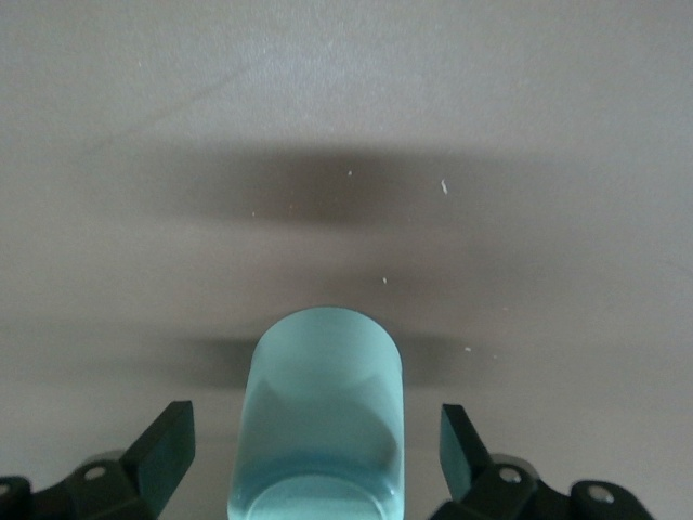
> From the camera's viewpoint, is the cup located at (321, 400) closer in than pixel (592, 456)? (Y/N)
Y
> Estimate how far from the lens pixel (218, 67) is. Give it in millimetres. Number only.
161
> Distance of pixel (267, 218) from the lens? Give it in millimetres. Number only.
181
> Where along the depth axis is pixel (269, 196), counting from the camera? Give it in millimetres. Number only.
178
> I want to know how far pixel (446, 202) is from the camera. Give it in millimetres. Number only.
179
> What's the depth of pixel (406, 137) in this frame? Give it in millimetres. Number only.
170
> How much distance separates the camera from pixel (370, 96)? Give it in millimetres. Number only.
165
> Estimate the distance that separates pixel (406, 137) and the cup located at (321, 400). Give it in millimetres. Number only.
107
